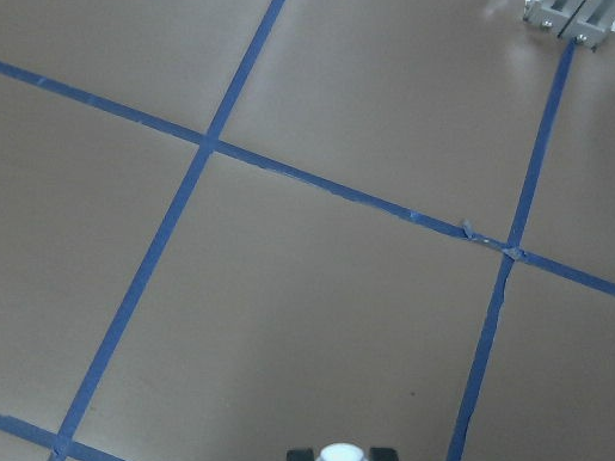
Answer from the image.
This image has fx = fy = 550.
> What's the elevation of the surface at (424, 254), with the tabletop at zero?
~0.0 cm
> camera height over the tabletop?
~38.0 cm
